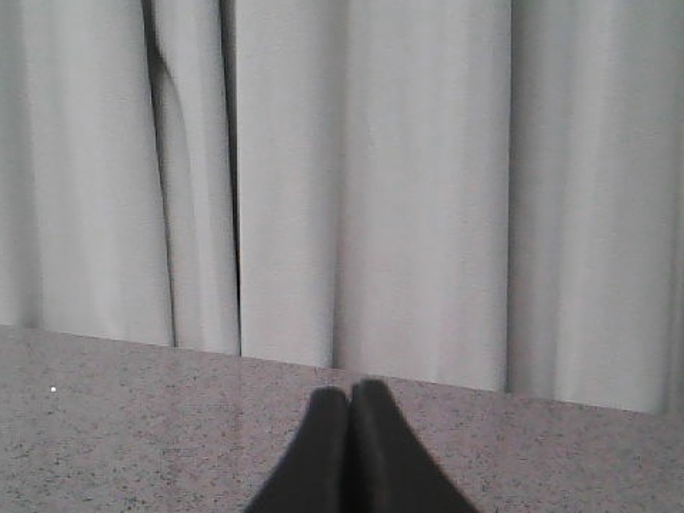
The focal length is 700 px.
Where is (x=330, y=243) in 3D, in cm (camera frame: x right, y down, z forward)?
(-1.1, -1.2, 67.3)

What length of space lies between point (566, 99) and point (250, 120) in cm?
28.0

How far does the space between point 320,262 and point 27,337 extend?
32.5 cm

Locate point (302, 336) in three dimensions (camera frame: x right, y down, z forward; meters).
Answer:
(-0.039, 0.078, 0.687)

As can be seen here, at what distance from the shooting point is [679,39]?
0.562m

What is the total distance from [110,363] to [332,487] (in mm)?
644

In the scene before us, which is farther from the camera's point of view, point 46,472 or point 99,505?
point 46,472

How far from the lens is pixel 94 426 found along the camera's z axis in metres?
0.566

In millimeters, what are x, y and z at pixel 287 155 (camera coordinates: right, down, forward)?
(-50, -94, 646)

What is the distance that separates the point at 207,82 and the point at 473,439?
395 mm

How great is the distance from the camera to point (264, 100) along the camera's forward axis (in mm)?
637

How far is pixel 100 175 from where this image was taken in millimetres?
707

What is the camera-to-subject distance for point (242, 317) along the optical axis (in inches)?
27.55

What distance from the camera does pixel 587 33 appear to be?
0.565 m

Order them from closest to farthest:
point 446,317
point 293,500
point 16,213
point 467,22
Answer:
point 293,500, point 467,22, point 446,317, point 16,213

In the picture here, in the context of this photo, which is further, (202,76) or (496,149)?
(202,76)

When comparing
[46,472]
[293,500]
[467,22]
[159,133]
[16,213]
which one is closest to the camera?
[293,500]

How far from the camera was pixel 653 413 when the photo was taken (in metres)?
0.621

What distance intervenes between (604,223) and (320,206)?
0.253 metres

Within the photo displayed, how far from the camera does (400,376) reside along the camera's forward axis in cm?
68.0

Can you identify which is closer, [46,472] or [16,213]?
[46,472]

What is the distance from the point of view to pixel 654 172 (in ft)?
1.898

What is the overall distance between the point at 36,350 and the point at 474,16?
52.4 cm
